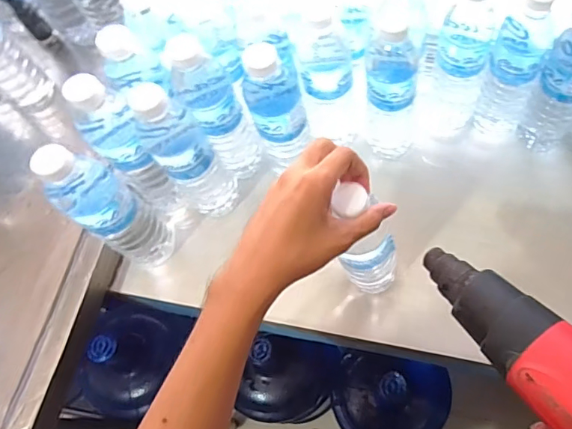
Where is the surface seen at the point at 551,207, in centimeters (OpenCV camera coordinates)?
(33.0, -0.9, 54.6)

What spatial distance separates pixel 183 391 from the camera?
0.344m

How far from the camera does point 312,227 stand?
0.360 meters

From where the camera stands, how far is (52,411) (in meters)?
0.548

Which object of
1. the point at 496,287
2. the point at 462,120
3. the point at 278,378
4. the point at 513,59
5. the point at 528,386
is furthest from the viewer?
the point at 278,378

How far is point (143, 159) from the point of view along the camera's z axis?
54.9cm

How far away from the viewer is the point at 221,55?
1.763 ft

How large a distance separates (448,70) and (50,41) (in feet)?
1.810

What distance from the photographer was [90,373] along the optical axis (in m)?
1.067

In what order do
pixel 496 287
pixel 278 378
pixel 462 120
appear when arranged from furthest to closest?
pixel 278 378 > pixel 462 120 > pixel 496 287

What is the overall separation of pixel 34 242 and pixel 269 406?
0.576m

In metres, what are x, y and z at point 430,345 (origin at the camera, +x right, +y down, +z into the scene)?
(0.164, 0.148, 0.506)

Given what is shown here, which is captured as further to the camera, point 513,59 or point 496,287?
point 513,59

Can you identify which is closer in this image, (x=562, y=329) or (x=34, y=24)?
(x=562, y=329)

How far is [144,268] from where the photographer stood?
24.62 inches

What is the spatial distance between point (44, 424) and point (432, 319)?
43.3 centimetres

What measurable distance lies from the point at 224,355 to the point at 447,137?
44.0 cm

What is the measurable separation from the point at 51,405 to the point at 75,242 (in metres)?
0.184

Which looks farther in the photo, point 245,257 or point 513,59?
point 513,59

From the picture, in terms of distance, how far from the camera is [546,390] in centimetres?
29.9

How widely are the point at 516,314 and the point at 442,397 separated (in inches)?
26.74

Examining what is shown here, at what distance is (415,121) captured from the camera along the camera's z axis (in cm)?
64.3

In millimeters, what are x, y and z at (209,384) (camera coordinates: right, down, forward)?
(-52, 121, 342)
